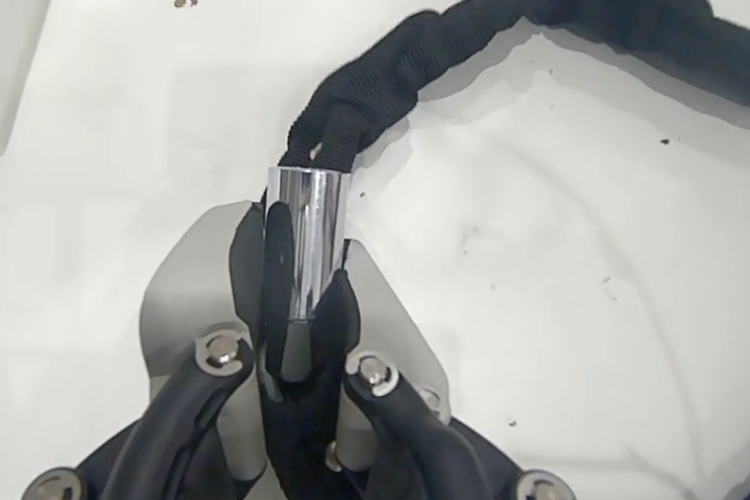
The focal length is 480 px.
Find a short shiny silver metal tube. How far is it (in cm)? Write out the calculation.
Position in the image: (307, 203)
Opposite edges: (290, 381), (310, 168)
Apparent size = √((310 − 290)² + (381 − 168)²) = 214 px
Real size ≈ 5.1 cm
Depth = focal length × real size / apparent size = 480 × 5.1 / 214 = 11.4 cm
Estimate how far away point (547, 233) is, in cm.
14.1
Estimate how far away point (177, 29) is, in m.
0.18
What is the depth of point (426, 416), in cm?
8.0
